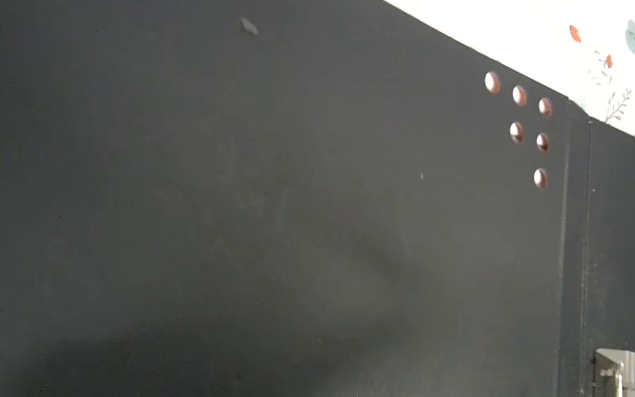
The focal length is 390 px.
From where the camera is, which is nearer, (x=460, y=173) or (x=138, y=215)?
(x=138, y=215)

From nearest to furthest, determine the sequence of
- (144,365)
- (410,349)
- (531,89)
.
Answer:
(144,365)
(410,349)
(531,89)

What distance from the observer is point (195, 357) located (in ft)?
0.338

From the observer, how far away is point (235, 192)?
0.117 meters

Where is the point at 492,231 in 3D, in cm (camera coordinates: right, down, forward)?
(6.9, 1.2, 14.2)

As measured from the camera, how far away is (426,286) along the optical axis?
12.9 centimetres

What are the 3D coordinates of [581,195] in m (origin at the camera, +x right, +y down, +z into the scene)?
(0.123, -0.002, 0.163)

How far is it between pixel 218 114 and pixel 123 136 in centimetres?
2.4

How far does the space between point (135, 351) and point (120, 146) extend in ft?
0.161

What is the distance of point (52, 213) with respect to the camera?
0.344ft

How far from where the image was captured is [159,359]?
0.332 ft

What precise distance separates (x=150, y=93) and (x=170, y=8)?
0.024 metres

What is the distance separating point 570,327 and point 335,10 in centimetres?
15.0

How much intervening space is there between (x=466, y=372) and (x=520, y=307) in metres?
0.035

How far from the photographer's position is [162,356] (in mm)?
102

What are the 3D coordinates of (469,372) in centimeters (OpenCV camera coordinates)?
(5.5, 5.9, 12.7)

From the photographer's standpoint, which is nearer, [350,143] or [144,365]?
[144,365]

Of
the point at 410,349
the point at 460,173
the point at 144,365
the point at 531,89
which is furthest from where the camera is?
the point at 531,89

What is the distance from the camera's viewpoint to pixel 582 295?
152mm

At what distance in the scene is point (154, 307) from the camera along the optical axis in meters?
0.104

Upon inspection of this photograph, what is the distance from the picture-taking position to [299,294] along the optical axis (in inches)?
4.54

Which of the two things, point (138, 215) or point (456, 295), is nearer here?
point (138, 215)

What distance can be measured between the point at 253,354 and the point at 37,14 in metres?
0.095
